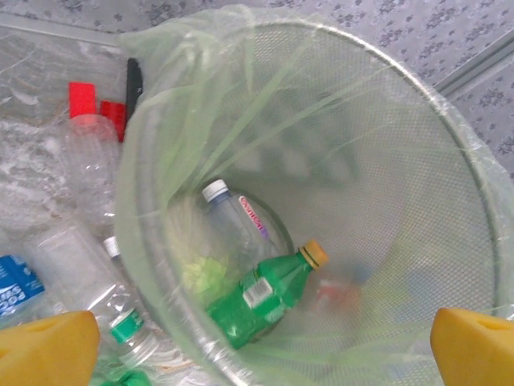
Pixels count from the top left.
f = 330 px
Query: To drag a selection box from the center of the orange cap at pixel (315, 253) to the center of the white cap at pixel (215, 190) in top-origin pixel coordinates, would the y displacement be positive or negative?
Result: negative
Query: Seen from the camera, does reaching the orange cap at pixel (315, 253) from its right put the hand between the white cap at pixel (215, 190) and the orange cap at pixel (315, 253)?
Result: no
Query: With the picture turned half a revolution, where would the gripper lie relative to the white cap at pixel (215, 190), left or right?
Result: left
